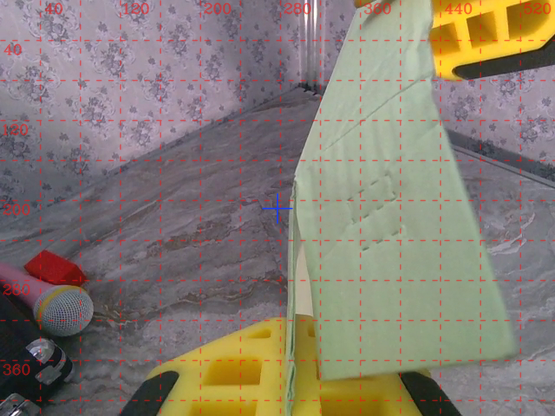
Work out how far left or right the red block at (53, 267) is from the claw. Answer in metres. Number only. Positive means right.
-0.273
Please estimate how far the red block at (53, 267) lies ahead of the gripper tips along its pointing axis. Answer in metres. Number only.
0.257
